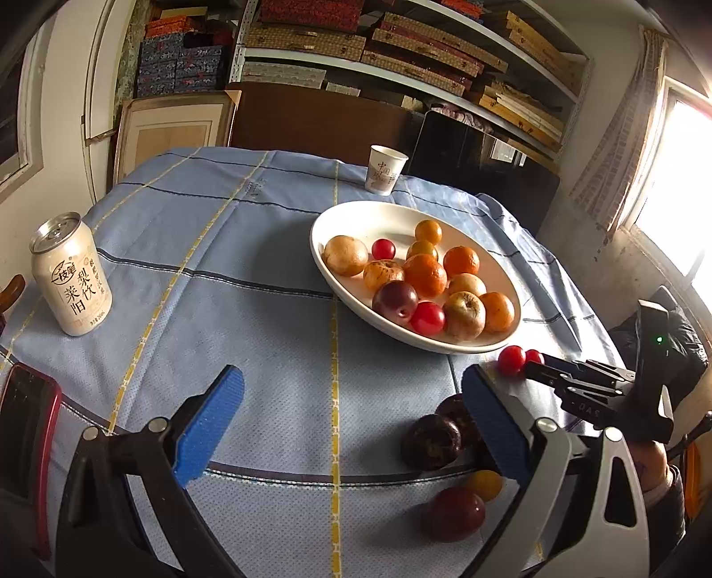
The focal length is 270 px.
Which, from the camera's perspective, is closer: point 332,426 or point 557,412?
point 332,426

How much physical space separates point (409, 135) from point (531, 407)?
126.4 centimetres

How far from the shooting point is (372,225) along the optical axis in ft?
1.18

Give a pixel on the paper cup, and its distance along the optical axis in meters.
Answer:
(385, 170), 0.456 meters

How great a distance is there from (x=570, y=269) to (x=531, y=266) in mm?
1231

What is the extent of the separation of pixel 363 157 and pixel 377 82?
42.1 cm

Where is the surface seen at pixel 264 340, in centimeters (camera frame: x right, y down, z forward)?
(-6.8, 3.7, 20.6)

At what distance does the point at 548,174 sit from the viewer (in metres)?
1.18

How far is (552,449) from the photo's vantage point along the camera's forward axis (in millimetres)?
51

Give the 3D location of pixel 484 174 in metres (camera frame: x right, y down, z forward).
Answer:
(0.685, -0.613, 1.199)

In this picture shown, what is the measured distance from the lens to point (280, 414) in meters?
0.17

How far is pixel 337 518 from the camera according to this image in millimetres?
122

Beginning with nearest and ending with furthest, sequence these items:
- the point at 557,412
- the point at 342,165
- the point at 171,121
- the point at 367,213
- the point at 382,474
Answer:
the point at 382,474
the point at 557,412
the point at 367,213
the point at 342,165
the point at 171,121

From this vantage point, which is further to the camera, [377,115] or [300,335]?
[377,115]

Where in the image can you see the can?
[71, 276]

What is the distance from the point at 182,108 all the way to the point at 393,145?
102.3 centimetres

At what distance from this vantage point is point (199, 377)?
166 millimetres

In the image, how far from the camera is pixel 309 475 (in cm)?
14.1

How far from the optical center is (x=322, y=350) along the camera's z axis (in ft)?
0.70
